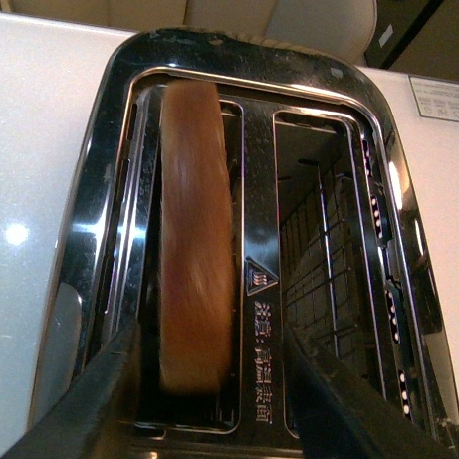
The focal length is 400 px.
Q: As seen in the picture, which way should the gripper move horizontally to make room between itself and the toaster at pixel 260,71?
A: Left
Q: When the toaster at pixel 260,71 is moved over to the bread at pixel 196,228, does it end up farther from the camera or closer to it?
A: Closer
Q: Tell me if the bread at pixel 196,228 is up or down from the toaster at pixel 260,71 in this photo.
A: Down
